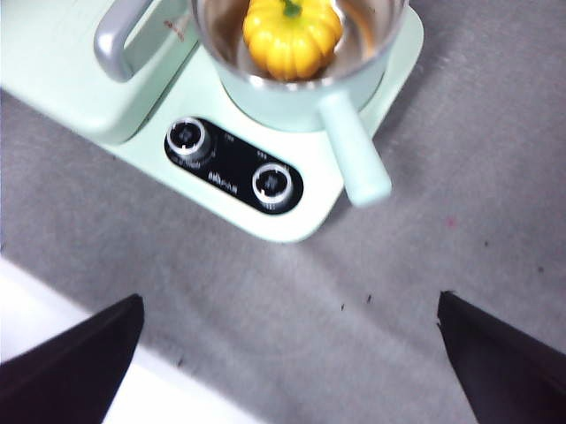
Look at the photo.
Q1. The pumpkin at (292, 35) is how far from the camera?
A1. Its depth is about 316 mm.

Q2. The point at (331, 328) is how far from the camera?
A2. Its depth is about 375 mm.

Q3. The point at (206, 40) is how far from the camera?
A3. Its depth is about 287 mm.

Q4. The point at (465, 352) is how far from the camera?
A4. Its depth is about 105 mm.

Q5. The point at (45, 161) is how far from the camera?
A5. Its depth is about 425 mm.

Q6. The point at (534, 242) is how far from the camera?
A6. Its depth is about 378 mm.

